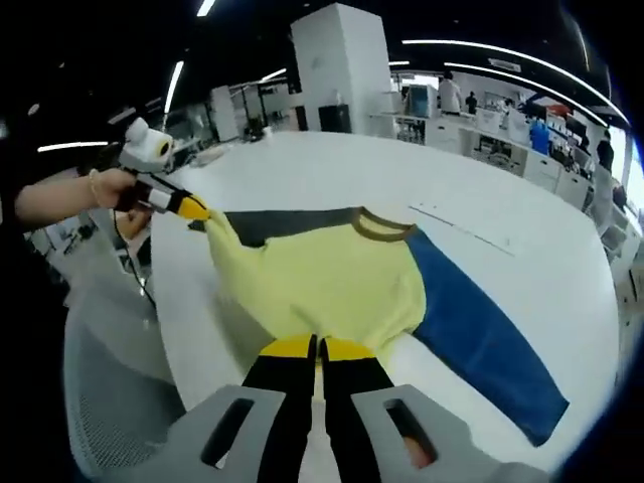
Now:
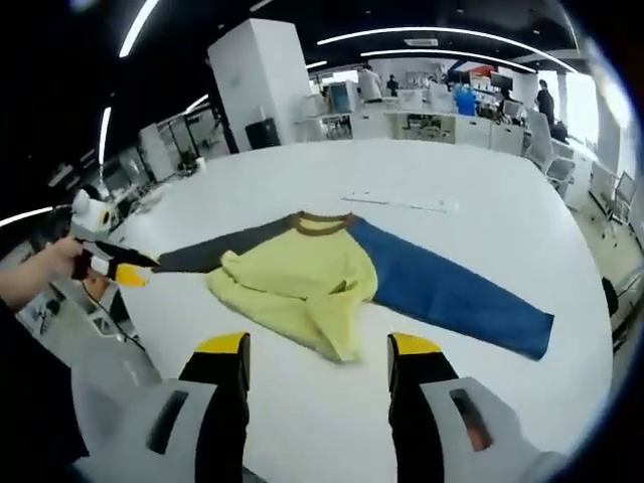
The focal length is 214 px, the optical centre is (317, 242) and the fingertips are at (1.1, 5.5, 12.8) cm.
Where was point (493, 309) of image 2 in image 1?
[524, 381]
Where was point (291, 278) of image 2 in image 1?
[336, 280]
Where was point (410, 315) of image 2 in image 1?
[446, 362]
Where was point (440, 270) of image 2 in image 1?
[488, 318]
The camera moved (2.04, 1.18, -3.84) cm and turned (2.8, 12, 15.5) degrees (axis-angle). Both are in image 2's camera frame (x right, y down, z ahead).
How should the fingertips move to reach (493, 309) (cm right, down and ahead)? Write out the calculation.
Match in image 1: (524, 381)
Lens distortion: too large to triangulate
Depth: about 22.0 cm
Right of the camera: about 25.5 cm
Down from the camera: about 9.7 cm
Offset = (right, down, depth) - fingertips = (25.5, 9.7, 22.0) - (1.1, 5.5, 12.8) = (24.4, 4.2, 9.2) cm
Between the fingers? no
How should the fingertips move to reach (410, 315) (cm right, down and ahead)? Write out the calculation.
Match in image 1: (446, 362)
Lens distortion: too large to triangulate
Depth: about 26.4 cm
Right of the camera: about 12.7 cm
Down from the camera: about 10.1 cm
Offset = (right, down, depth) - fingertips = (12.7, 10.1, 26.4) - (1.1, 5.5, 12.8) = (11.6, 4.6, 13.6) cm
Between the fingers? no
